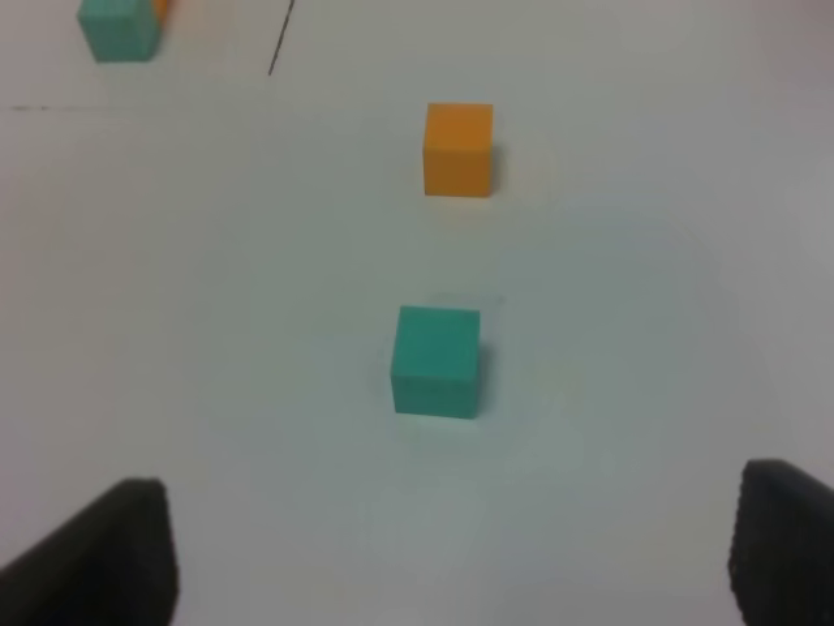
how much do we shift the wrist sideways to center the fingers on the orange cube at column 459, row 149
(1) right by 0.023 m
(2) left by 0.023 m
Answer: 1
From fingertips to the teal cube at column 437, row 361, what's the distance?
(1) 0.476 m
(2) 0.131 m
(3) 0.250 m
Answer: 3
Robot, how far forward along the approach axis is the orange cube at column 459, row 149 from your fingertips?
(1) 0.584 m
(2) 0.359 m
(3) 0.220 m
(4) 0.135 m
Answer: 2
